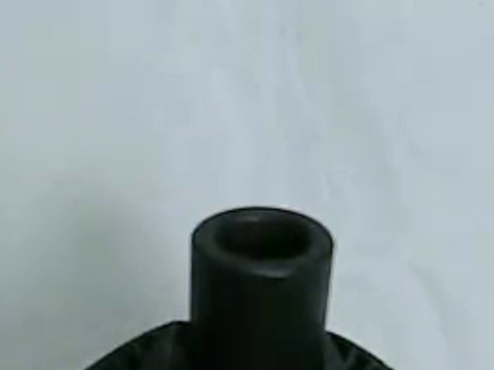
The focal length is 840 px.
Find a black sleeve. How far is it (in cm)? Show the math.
Pixel: (258, 320)
Edge pixels: (193, 345), (328, 350)
Span in the image = sqrt((328 - 193)^2 + (350 - 345)^2) = 135 px
True span ≈ 2.0 cm
Depth = focal length * true span / span in the image = 840 * 2.0 / 135 = 12.4 cm
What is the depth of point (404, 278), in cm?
17.3
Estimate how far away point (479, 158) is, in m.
0.174
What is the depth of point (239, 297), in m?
0.119
